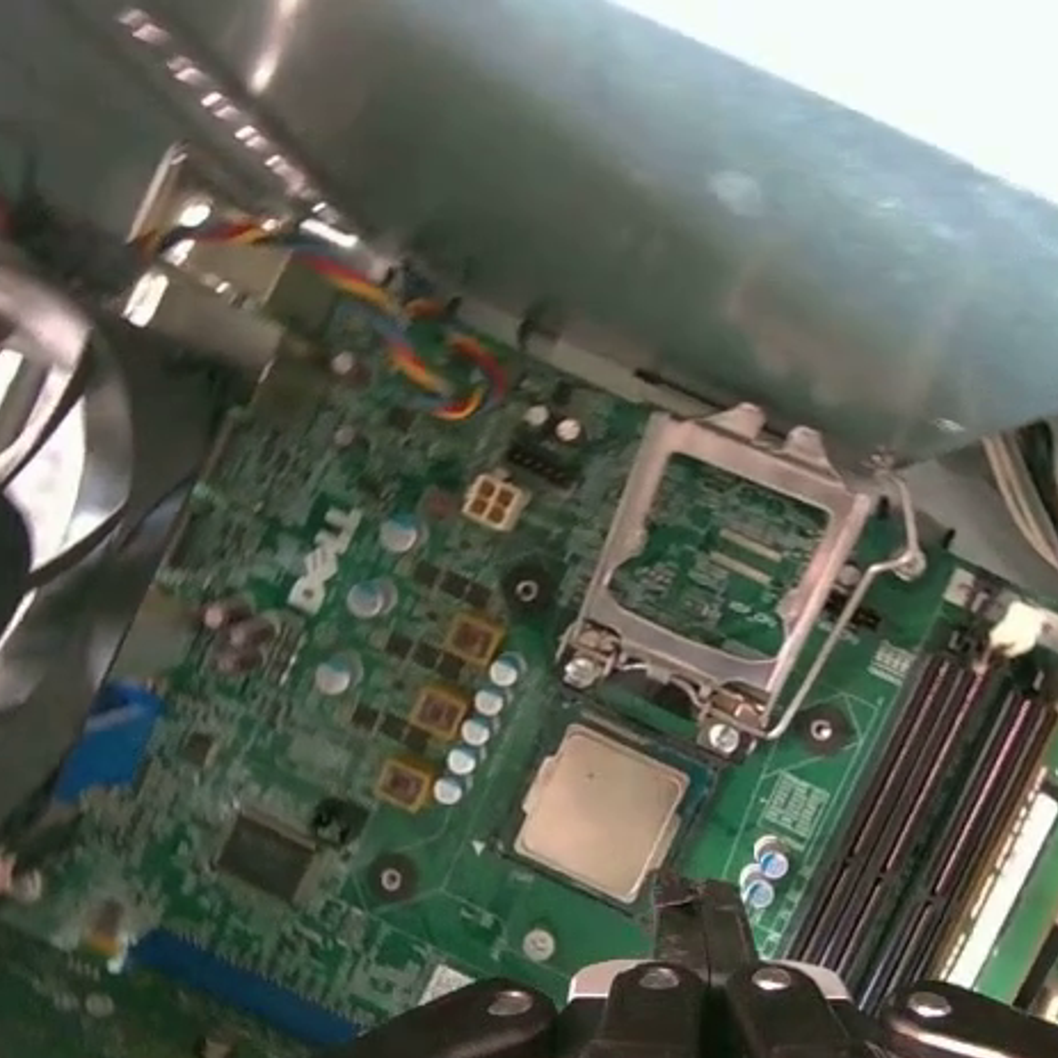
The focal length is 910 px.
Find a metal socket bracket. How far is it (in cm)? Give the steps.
Position in the image: (739, 686)
Endpoints: (612, 522), (823, 604)
Size in pixels = √((823 - 612)² + (604 - 522)²) = 226 px
Physical size ≈ 4.8 cm
Depth = focal length × physical size / size in pixels = 910 × 4.8 / 226 = 19.3 cm
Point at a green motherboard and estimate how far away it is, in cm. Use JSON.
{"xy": [337, 839], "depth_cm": 21.0}
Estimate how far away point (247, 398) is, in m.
0.183
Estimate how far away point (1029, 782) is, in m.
0.200
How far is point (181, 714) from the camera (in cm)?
21.4
